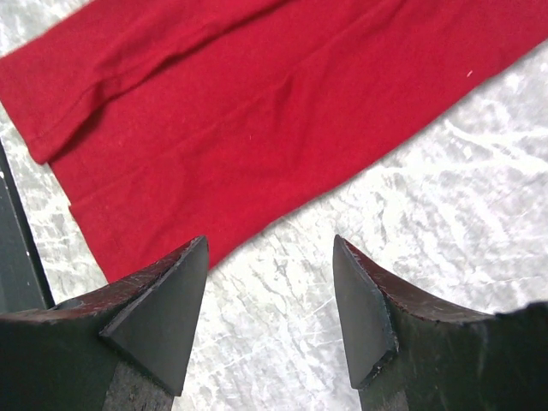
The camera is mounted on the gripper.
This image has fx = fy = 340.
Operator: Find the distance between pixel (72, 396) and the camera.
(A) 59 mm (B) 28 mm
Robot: A
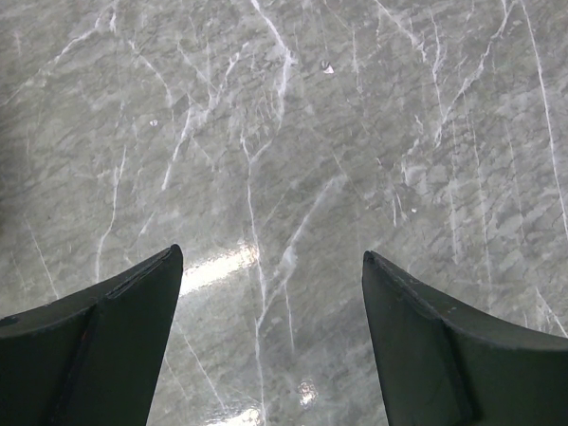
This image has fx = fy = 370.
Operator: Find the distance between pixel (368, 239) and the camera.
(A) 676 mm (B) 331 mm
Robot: B
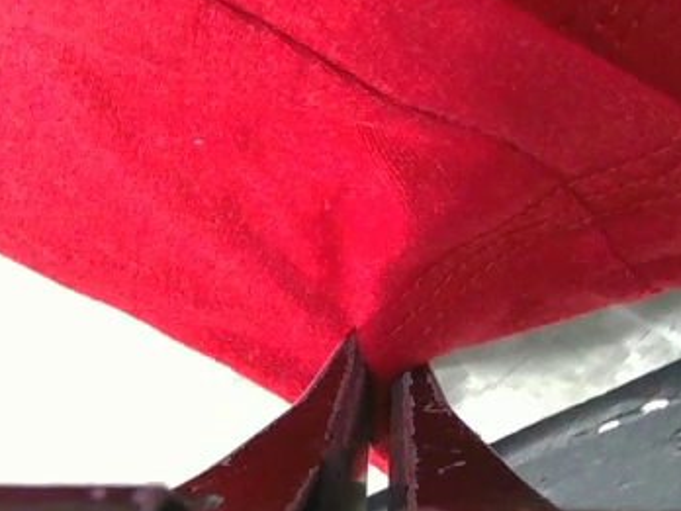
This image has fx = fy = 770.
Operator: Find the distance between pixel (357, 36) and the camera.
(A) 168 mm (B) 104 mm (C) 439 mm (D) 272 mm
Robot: B
